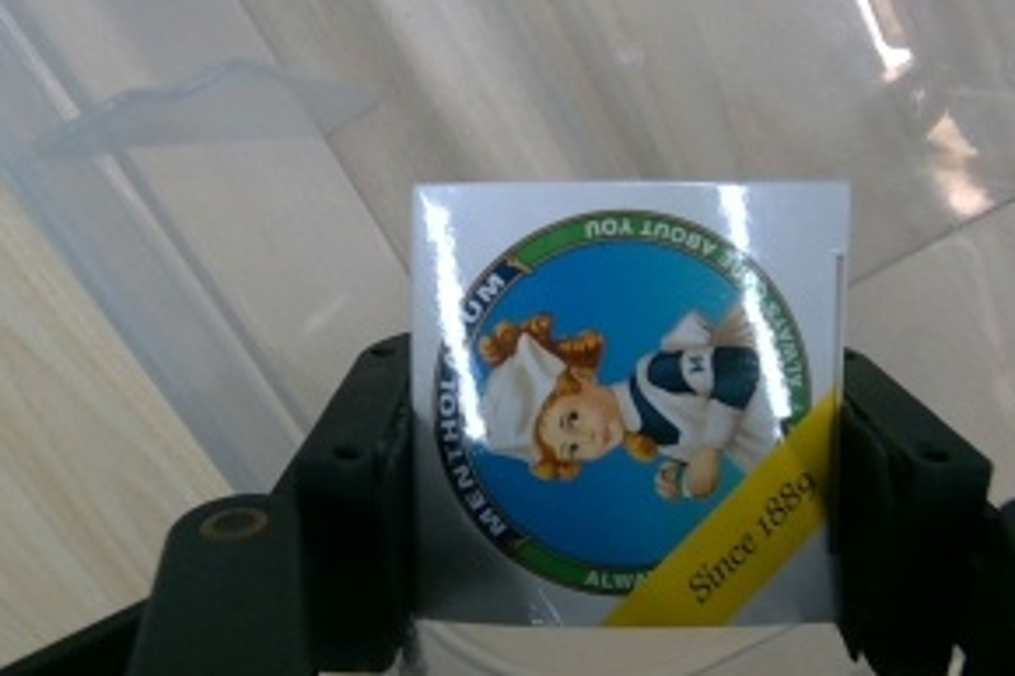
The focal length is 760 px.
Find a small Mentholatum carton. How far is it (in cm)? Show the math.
Position in the image: (628, 302)
Edges: (631, 183), (631, 625)
Span in the image = 625 - 183 = 442 px
Actual span ≈ 4.7 cm
Depth = focal length · actual span / span in the image = 760 · 4.7 / 442 = 8.1 cm
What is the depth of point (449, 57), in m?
0.167
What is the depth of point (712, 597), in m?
0.082
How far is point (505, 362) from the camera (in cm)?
8.2
